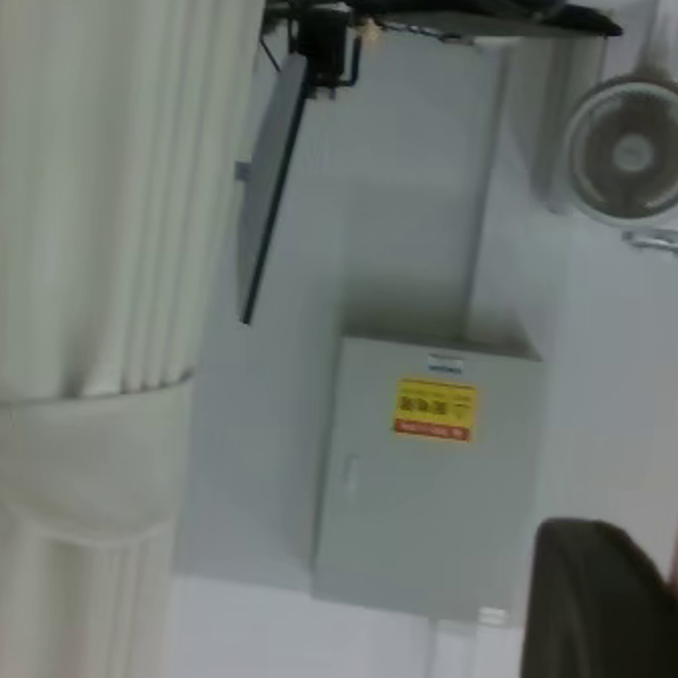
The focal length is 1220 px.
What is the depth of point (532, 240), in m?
4.142
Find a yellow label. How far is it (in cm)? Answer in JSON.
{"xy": [437, 411], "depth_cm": 433.0}
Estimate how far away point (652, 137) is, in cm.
279.8
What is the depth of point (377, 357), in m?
4.350
